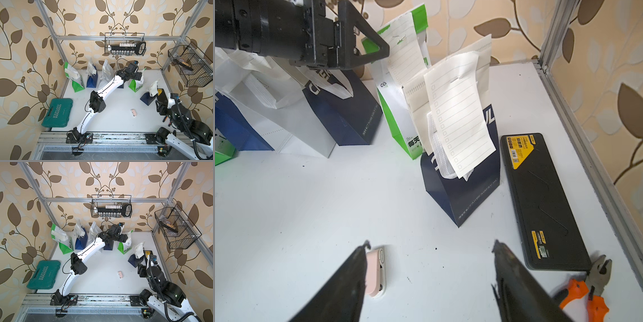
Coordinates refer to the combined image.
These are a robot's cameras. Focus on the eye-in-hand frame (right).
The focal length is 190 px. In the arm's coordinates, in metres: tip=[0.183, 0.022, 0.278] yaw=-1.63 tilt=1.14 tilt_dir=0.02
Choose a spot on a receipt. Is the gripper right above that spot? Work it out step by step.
Receipt: at (460, 114)
Spot straight below the gripper: (454, 293)
Offset right in the image ≈ 0.029 m
Offset up in the image ≈ 0.162 m
Image right, in the arm's axes = (cos(yaw), sin(yaw)) = (cos(-1.63), sin(-1.63)) = (-0.059, -0.998)
Image up, in the arm's axes = (-sin(yaw), cos(yaw)) = (0.998, -0.059)
Move = offset right × image right + offset up × image up = 0.029 × (-0.059, -0.998) + 0.162 × (0.998, -0.059) = (0.160, -0.039) m
Goal = tip + move = (0.183, 0.022) + (0.160, -0.039) = (0.343, -0.017) m
Distance to move = √(0.160² + (-0.039)²) = 0.165 m
Lined up (within 0.02 m)? 0.165 ≥ 0.02, so no
